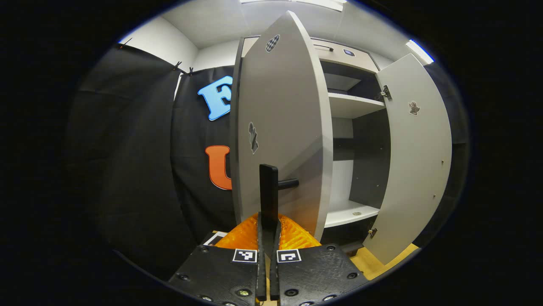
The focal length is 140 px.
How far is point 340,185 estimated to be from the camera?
600 millimetres

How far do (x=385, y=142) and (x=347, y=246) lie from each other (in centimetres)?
51.7

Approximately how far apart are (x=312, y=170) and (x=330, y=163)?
2.0cm

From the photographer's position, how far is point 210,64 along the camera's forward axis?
784 mm

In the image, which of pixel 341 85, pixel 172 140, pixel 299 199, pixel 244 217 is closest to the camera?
pixel 299 199

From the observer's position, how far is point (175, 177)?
0.721m

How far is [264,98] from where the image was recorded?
7.68 inches

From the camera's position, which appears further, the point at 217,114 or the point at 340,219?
the point at 217,114

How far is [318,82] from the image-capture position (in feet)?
0.355

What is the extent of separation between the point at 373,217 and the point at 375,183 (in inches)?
6.15

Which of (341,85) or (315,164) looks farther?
(341,85)

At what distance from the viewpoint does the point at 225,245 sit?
0.248 ft

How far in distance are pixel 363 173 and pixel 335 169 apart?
0.461ft

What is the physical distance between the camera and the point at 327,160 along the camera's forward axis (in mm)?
111

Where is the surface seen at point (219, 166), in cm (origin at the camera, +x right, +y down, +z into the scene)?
(-30.8, 8.2, 77.4)

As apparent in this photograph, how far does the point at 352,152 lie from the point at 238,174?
56.0cm

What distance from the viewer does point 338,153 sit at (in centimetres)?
59.1

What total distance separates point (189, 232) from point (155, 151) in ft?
2.195

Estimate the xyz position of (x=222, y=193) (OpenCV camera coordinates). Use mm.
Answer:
(-294, 270, 778)

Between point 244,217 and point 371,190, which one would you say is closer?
point 244,217

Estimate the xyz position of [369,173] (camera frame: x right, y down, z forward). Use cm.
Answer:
(41.2, 8.9, 44.9)

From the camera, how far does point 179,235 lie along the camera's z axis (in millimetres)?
607

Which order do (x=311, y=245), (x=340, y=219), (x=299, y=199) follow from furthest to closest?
(x=340, y=219)
(x=299, y=199)
(x=311, y=245)
